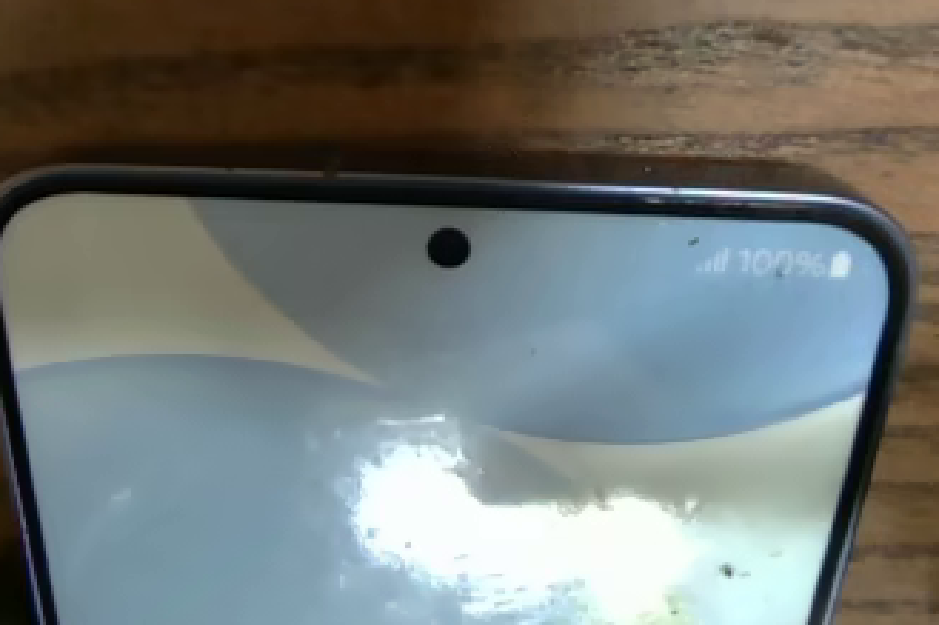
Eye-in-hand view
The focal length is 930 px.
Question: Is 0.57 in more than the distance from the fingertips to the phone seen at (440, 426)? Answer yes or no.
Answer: No.

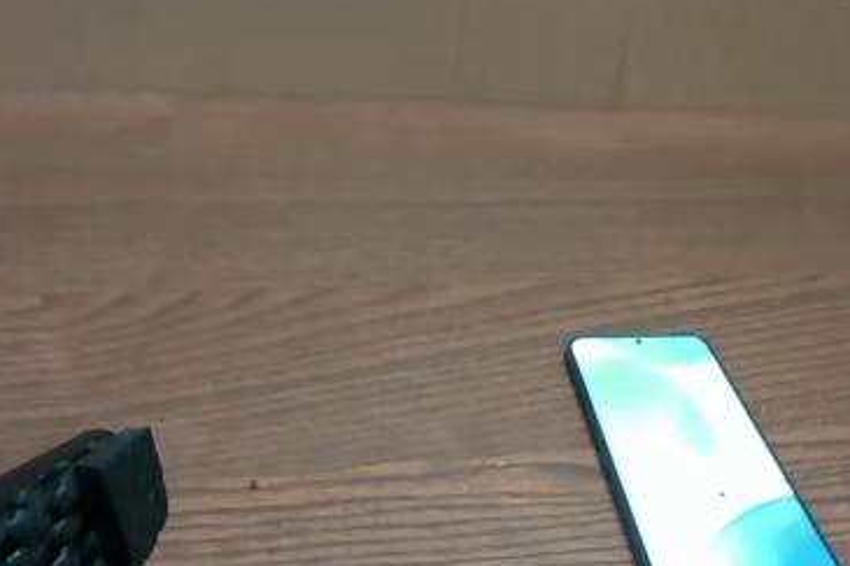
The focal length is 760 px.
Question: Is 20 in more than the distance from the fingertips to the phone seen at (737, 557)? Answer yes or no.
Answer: Yes.

